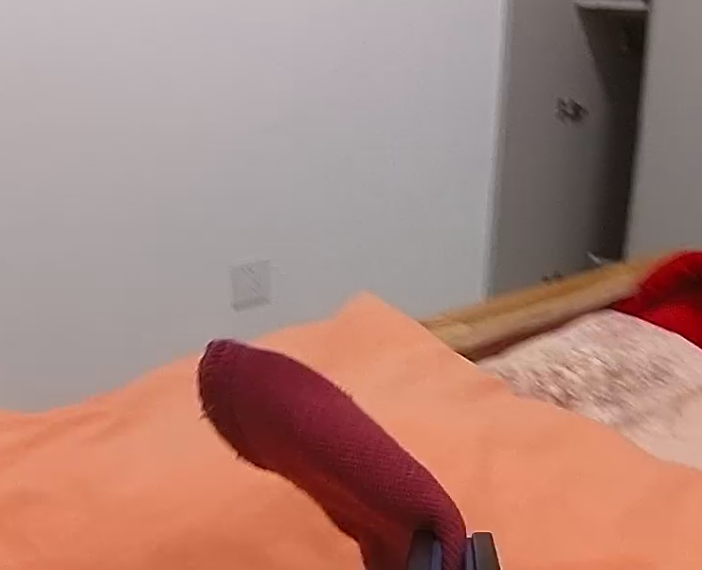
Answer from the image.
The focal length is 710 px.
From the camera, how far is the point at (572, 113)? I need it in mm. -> About 1986 mm.
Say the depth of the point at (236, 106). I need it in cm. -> About 137.9 cm.
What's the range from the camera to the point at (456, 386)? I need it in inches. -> About 23.7 in.
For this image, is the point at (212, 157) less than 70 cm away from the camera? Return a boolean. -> False
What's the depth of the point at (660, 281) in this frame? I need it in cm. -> About 107.5 cm.
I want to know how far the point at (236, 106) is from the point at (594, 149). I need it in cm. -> About 120.9 cm.
